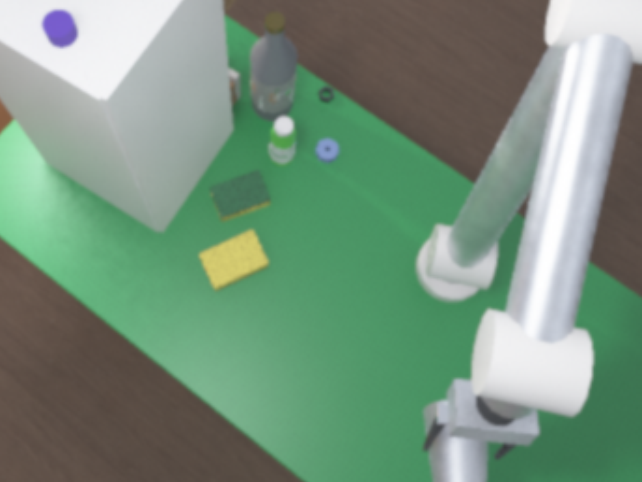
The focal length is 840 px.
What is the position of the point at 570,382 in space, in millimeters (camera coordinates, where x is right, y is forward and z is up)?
(234, 834, -130)

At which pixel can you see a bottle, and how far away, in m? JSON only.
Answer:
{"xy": [273, 71], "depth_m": 1.318}

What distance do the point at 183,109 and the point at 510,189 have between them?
45.7cm

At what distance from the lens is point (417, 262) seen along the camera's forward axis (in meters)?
1.448

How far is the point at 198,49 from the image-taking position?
3.546ft

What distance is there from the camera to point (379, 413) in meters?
1.395

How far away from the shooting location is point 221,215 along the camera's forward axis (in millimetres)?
1428

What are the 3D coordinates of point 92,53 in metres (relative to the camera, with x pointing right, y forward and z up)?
(-0.255, 0.908, 0.209)

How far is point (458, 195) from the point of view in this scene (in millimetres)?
1496

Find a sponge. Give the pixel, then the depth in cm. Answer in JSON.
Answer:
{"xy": [234, 260], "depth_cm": 140.6}

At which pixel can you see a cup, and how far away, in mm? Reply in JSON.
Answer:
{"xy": [456, 467], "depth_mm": 1088}

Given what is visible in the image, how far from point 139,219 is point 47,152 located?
19.2 cm

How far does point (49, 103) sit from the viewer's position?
1.043m

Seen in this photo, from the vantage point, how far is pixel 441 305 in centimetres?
144.5

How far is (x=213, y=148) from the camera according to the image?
144.2cm

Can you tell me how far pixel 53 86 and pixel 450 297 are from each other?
29.48 inches
